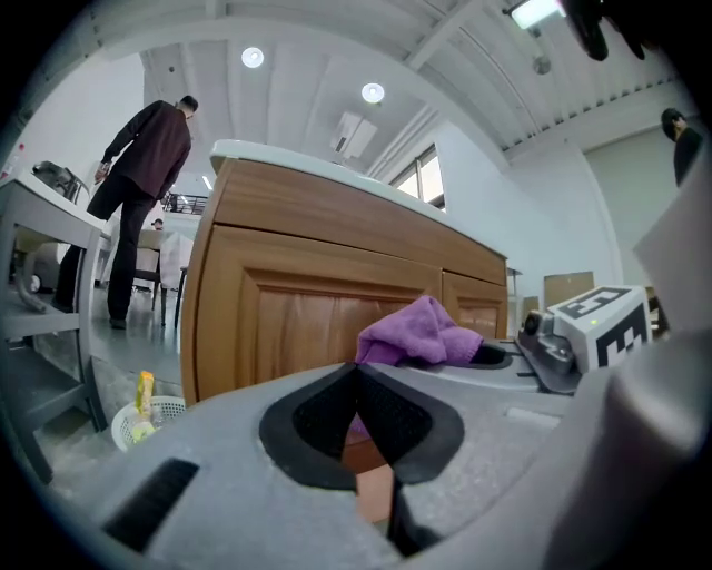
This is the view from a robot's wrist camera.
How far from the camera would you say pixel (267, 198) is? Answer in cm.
About 13.6 cm from the camera.

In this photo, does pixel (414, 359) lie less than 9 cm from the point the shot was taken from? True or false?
False

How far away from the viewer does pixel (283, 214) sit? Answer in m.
About 0.142 m.

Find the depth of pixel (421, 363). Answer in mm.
Roughly 114 mm.

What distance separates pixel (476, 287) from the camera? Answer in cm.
Somewhere near 26.9 cm.

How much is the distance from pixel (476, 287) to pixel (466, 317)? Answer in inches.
roughly 2.4 in

